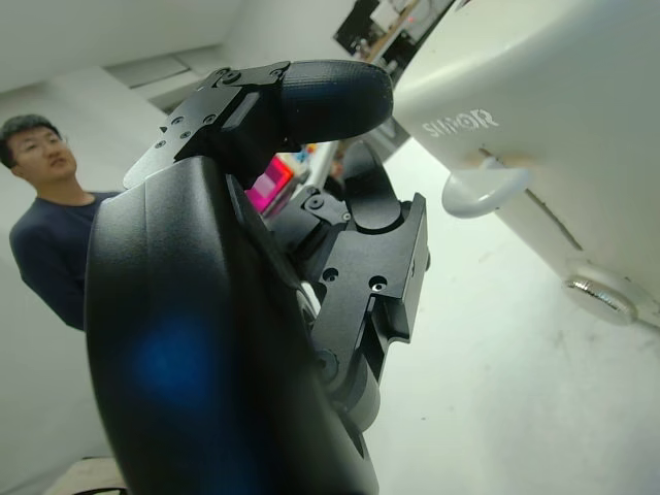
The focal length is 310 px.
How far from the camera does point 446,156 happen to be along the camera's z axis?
0.445ft

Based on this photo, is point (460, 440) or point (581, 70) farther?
point (460, 440)

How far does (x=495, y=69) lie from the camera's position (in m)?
0.08

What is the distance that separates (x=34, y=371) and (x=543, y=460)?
85.30 inches

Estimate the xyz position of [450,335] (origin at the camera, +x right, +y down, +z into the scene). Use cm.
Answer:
(10.9, 8.2, 25.9)

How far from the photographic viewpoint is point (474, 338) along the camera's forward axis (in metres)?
0.24

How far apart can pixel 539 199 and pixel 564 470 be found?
140mm

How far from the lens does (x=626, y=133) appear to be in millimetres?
75

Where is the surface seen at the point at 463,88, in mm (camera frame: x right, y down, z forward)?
(43, -46, 93)

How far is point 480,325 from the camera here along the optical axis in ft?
0.79

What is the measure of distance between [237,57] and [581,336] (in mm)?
4367

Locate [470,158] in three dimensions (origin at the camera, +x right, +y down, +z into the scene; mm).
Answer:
(60, -33, 123)

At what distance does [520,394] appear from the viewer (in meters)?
0.19

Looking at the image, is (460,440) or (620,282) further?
(460,440)

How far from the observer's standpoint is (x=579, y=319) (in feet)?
0.61

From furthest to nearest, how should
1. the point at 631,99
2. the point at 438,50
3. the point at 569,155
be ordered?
the point at 438,50, the point at 569,155, the point at 631,99

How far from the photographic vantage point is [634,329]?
0.16 metres

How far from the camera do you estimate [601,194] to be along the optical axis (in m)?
0.10

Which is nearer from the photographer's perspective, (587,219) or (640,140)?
(640,140)

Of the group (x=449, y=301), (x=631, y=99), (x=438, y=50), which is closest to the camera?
(x=631, y=99)

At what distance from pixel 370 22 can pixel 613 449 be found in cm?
341.7

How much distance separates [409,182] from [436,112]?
16.53 inches

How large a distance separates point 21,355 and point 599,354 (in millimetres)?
2231
